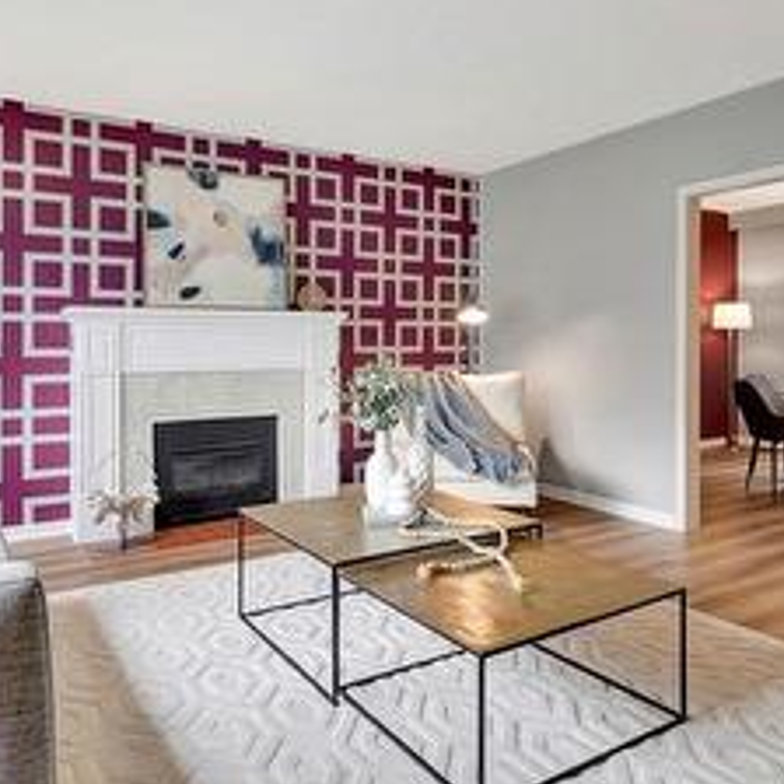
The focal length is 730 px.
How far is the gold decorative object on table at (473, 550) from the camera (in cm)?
225.2
